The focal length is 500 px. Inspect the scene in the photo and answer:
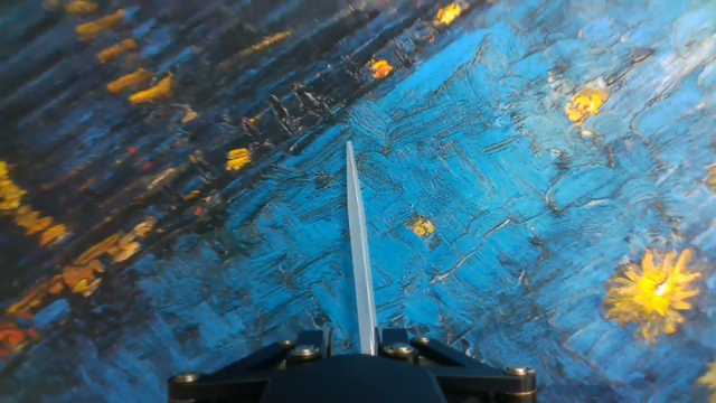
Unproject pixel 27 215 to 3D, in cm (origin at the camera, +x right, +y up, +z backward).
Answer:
(-20.0, -1.1, -30.5)

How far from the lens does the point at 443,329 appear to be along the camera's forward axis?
1.001 ft

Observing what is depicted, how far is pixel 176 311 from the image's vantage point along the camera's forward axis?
30.4 centimetres

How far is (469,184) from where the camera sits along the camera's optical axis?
30.8 cm

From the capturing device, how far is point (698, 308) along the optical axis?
0.31 m

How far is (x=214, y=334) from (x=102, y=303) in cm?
6.9

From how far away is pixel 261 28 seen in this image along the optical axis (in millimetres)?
311

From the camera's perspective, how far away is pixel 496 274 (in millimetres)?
307

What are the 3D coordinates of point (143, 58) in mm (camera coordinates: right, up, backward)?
(-132, 84, -309)

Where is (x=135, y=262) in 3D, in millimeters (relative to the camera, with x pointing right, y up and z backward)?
(-135, -39, -305)

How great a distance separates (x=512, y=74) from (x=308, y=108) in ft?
0.42

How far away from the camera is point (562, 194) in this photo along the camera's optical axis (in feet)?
1.01

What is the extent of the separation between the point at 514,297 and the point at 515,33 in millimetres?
161

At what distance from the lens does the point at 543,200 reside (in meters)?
0.31

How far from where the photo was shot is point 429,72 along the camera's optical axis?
1.019 feet

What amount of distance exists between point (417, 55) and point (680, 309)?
22.1 centimetres

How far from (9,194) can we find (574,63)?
35.2 centimetres

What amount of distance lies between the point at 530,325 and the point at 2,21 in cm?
37.1
